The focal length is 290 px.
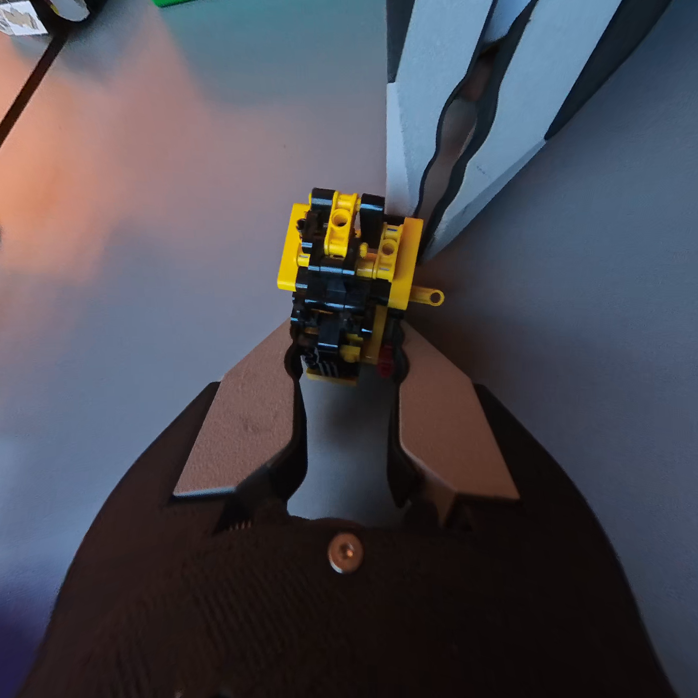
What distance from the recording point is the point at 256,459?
0.069 meters

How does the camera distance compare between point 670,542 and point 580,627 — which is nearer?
point 580,627

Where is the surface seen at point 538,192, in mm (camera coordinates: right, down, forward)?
(104, -86, 161)

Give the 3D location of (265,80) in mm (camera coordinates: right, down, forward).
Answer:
(-63, -204, 223)

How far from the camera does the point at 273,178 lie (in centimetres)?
19.7

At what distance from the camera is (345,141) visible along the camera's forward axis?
7.65 inches

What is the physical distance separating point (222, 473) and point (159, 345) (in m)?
0.146

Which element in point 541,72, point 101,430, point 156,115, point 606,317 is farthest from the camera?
point 156,115

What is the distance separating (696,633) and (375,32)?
14.48 inches

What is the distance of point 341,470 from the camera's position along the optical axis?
14.3cm

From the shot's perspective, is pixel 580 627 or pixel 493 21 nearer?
pixel 580 627

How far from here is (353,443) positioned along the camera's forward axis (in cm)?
14.5

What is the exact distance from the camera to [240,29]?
0.244 m

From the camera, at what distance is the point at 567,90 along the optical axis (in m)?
0.102

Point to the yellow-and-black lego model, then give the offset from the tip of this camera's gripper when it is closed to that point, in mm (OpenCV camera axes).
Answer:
(349, 279), offset (0, -10, -47)

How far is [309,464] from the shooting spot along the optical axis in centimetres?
14.6

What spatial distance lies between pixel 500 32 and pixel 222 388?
6.42 inches

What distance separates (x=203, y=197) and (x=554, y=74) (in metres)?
0.201
